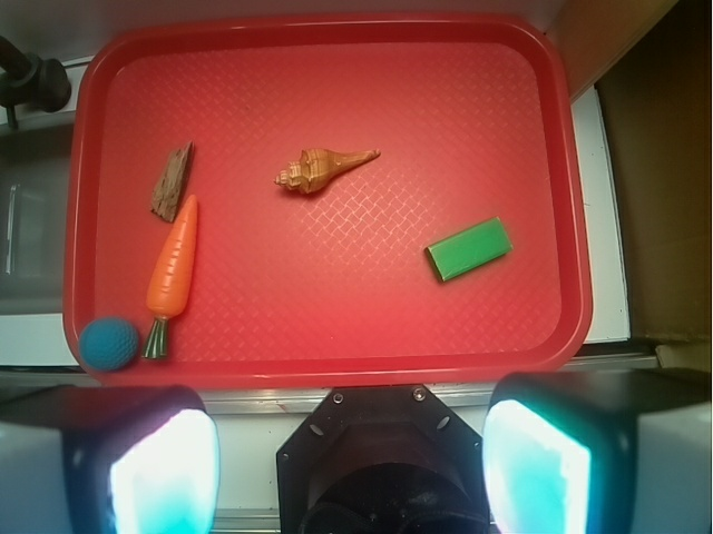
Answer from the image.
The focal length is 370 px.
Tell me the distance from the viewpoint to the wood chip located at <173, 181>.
Somewhere near 0.316 meters.
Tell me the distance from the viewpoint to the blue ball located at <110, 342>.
Somewhere near 0.286 meters.
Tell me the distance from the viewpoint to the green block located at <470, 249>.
Somewhere near 0.306 meters.
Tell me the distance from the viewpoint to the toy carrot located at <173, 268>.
Somewhere near 0.300 meters.
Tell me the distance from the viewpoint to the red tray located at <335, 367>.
Somewhere near 0.297 meters.
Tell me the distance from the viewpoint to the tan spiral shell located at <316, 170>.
Somewhere near 0.308 meters.
